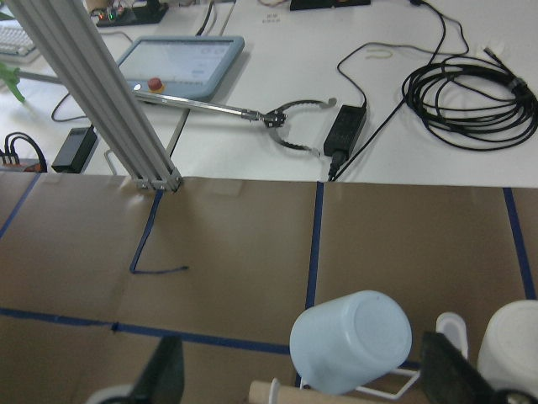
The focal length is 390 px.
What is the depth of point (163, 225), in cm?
55.6
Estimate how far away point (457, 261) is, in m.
0.453
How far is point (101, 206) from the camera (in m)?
0.596
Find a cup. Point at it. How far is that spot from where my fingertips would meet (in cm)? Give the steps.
Where the fingertips would meet: pixel (299, 342), depth ≈ 16.0 cm
Cup: pixel (351, 338), depth ≈ 27.5 cm
Ahead = object depth - fingertip depth = 27.5 - 16.0 = 11.5 cm
Right of the fingertips ≈ 4.5 cm
Down from the fingertips ≈ 3.8 cm
Distance = sqrt(ahead^2 + right^2 + down^2) = sqrt(11.5^2 + 4.5^2 + 3.8^2) = 12.9 cm
